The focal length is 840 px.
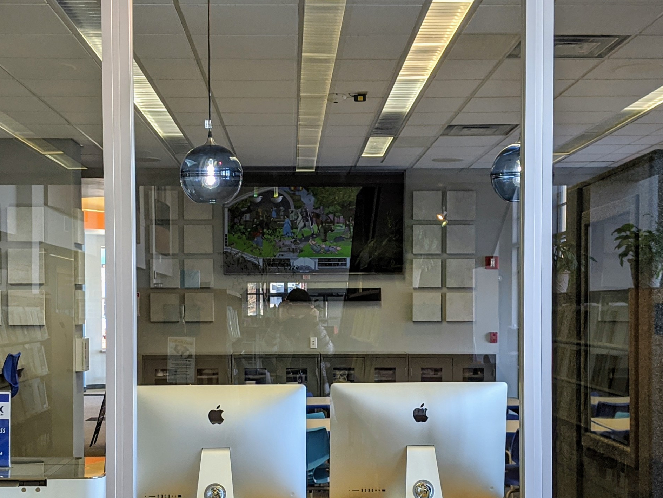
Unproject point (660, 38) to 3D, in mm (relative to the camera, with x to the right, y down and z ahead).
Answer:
(1002, -636, 2645)

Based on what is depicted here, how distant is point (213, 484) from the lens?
2480 millimetres

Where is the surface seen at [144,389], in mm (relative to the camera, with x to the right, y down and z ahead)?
(-573, 431, 2552)

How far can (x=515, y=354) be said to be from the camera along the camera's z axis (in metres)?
2.58

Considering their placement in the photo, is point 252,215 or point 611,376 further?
point 252,215

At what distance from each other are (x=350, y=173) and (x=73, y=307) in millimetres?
1552

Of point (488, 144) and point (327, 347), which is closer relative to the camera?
point (488, 144)

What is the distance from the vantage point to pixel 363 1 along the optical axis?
3289mm

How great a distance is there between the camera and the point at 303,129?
354 cm

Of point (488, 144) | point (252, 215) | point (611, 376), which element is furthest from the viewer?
point (252, 215)

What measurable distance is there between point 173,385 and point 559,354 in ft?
3.90

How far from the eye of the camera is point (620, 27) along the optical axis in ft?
8.60

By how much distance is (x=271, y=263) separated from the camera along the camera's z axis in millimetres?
4254

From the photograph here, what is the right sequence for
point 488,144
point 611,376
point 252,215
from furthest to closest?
point 252,215
point 488,144
point 611,376

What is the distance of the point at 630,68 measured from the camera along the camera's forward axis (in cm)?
261

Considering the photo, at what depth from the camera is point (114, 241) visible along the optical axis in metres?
2.42

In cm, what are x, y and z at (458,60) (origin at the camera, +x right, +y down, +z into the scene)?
(48, -70, 325)

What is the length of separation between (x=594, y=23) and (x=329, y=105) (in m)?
1.25

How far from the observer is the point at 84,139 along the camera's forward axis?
264 cm

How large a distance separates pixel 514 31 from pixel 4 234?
1.84 m

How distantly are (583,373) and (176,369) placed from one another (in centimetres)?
150

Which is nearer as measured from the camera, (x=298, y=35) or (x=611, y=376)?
(x=611, y=376)

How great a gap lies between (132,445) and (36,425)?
1.57 feet
